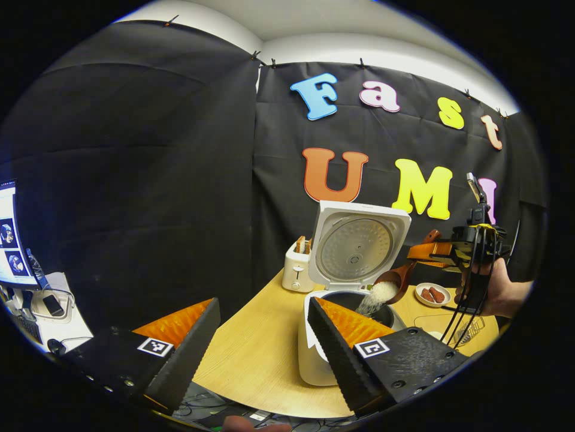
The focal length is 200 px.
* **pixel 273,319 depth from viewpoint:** 0.492 metres
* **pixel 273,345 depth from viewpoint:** 0.380 metres
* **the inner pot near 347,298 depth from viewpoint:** 0.441 metres
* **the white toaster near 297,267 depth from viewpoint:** 0.651 metres
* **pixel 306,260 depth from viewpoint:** 0.643 metres
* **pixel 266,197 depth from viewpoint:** 0.963 metres
